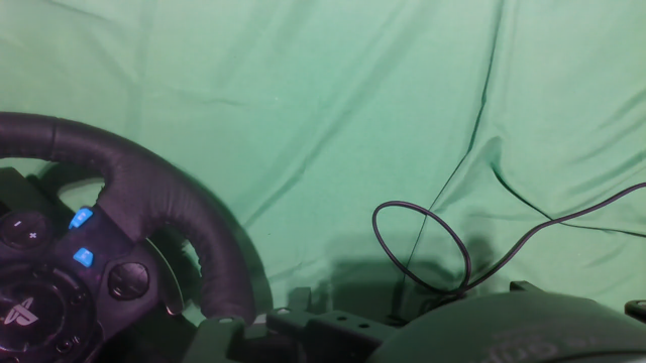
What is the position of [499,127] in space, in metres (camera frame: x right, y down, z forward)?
(0.152, -0.050, 0.411)

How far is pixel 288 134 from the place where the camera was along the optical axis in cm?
42.1

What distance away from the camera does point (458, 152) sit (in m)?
0.420

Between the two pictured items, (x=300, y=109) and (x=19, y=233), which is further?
(x=300, y=109)

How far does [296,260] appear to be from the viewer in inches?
16.77

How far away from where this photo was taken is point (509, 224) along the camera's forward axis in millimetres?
420

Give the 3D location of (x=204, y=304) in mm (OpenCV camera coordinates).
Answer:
(-88, 85, 321)

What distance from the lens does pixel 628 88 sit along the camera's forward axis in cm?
41.4

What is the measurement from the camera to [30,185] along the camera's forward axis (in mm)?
393

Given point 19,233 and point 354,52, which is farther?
point 354,52

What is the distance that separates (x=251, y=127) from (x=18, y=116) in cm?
17.9

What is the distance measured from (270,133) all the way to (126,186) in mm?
139

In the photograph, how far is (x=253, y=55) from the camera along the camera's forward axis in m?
0.416

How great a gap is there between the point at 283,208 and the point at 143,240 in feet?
0.436

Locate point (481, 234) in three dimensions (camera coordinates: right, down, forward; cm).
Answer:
(14.0, 4.7, 42.1)

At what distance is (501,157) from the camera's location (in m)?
0.413

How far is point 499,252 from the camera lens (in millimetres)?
422

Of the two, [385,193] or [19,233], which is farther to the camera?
[385,193]

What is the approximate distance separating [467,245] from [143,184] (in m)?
0.283

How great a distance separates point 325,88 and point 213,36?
0.112 metres

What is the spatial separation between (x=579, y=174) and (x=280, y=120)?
27.8 centimetres
